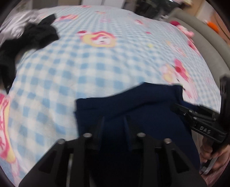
Tell me how far into the scene the blue checked blanket located at (86, 67) sits, measured from the camera. (in cm) Roughly is fine. Don't use digits.
fourteen centimetres
Depth comparison between the point at (120, 138) and the navy garment located at (138, 112): which is farther?
the navy garment located at (138, 112)
Say the depth of the point at (87, 146). (in cm) Roughly is fine. Don't use digits.
seven centimetres
